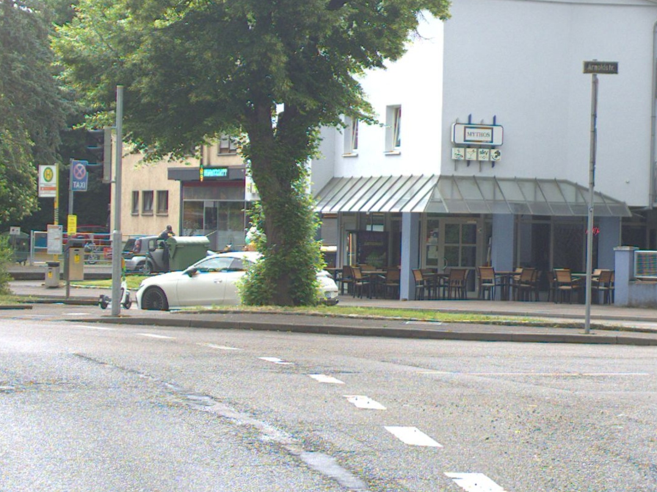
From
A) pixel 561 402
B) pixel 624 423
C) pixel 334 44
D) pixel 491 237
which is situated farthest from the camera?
pixel 491 237

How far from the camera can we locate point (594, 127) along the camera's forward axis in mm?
57268

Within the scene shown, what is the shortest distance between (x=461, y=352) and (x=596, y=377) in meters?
4.37

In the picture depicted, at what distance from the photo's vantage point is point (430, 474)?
42.4 ft

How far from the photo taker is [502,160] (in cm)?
5614

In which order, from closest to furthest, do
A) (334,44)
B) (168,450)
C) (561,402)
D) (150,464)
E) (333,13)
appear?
1. (150,464)
2. (168,450)
3. (561,402)
4. (333,13)
5. (334,44)

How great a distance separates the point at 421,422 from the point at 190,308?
2180 centimetres

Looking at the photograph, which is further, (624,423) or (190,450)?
(624,423)

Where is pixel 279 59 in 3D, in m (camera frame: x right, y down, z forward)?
(-0.84, -3.21, 36.14)

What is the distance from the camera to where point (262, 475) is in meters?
12.7

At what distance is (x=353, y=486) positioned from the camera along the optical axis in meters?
12.6

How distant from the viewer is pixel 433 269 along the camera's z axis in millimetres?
57374

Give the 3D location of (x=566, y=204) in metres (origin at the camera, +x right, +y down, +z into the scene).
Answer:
(6.43, -1.10, 56.22)

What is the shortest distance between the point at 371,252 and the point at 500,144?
796 cm

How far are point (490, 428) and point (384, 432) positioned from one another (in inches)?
39.5

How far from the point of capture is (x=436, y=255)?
2262 inches

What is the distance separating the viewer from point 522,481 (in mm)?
12753

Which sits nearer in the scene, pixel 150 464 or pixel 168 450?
pixel 150 464

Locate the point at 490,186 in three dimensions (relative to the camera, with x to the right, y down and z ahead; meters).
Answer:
(4.34, -1.60, 56.01)

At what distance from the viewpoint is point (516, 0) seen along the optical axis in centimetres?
5623

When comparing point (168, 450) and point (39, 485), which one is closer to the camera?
point (39, 485)

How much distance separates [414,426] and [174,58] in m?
21.2

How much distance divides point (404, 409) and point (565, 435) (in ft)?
7.25
